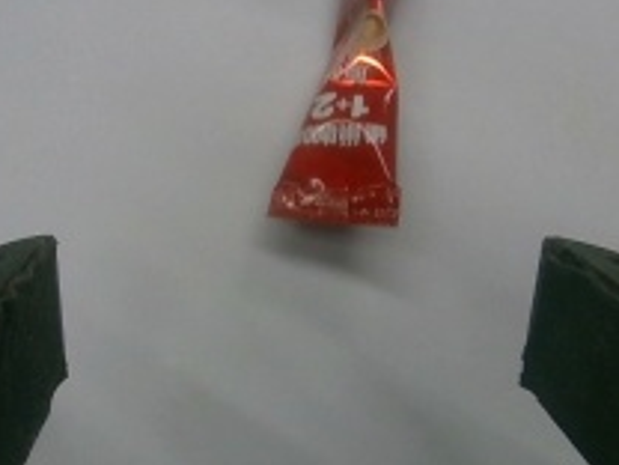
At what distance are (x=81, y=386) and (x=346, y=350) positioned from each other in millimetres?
55

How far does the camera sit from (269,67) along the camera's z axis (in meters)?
0.176

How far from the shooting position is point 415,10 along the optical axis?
0.195 m

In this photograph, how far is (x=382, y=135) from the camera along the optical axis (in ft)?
0.464

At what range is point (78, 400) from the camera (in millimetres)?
124

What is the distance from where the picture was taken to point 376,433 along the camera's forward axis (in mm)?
129

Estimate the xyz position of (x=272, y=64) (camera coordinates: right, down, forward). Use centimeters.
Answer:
(-1.0, -4.6, 17.7)

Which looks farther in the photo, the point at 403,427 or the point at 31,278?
the point at 403,427

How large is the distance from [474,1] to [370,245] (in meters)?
0.094

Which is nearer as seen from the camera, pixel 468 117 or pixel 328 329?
pixel 328 329

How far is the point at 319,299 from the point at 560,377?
2.41 inches

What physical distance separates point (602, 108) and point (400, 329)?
0.089 meters

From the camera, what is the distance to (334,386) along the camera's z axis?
0.133 meters

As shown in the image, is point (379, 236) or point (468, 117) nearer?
point (379, 236)

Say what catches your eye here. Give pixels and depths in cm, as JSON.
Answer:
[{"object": "long red packet", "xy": [355, 64], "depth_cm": 15.2}]

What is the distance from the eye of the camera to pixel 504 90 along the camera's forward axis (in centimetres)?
18.1

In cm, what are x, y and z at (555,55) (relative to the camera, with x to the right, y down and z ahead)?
(6.9, -5.0, 19.1)

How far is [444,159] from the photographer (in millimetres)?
166
